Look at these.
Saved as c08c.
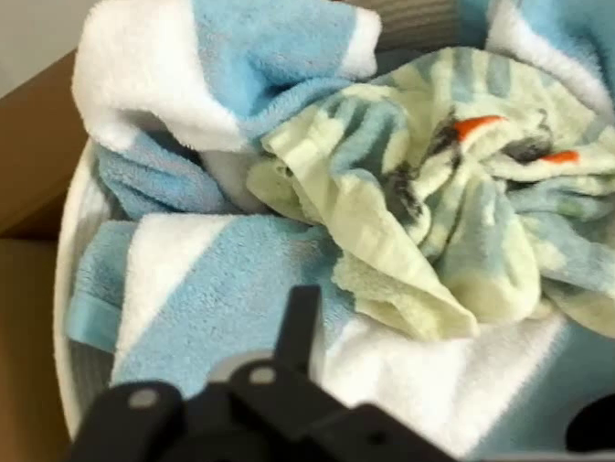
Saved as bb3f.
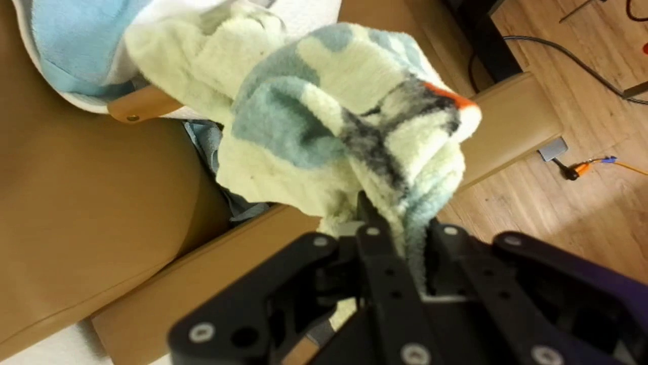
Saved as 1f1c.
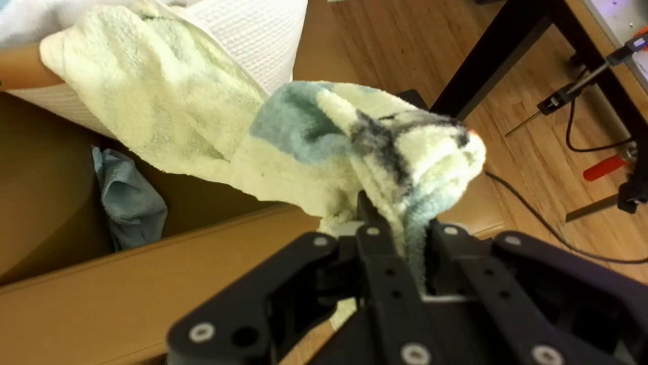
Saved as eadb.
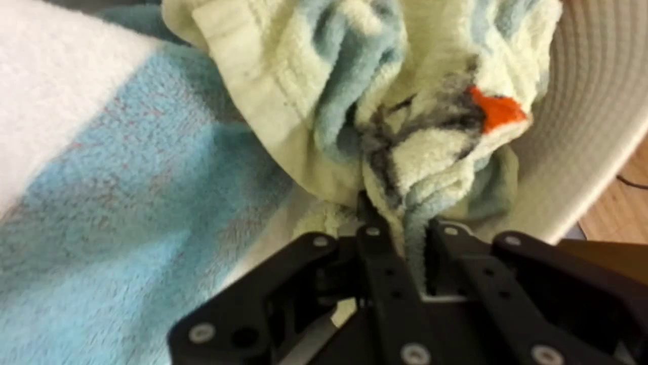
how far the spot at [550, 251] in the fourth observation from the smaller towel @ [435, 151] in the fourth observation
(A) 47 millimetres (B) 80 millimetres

A

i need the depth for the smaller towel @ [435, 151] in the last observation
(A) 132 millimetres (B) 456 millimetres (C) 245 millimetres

A

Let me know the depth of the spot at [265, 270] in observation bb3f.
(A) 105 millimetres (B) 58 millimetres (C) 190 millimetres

A

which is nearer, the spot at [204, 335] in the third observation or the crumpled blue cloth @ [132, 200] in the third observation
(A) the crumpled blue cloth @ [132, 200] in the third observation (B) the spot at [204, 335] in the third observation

B

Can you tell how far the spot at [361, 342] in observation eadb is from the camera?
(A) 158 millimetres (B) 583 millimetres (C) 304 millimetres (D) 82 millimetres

D

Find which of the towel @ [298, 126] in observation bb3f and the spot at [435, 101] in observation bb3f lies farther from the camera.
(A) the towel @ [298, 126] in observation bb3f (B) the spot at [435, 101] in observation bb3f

A

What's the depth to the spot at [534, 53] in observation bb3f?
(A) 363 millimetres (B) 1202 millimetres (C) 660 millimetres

B

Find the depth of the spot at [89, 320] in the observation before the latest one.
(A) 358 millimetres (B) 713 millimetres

A

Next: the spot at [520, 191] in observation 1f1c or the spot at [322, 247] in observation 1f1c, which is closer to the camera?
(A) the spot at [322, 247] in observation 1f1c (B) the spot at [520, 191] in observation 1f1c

A

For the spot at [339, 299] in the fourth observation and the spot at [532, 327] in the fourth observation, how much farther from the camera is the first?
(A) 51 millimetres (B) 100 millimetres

A

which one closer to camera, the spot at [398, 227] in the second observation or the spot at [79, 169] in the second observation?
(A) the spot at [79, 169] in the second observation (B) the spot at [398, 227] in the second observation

B

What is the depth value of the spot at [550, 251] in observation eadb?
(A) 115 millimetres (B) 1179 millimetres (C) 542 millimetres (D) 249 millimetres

A

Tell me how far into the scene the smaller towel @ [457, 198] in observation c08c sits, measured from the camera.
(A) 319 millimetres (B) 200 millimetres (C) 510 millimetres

A

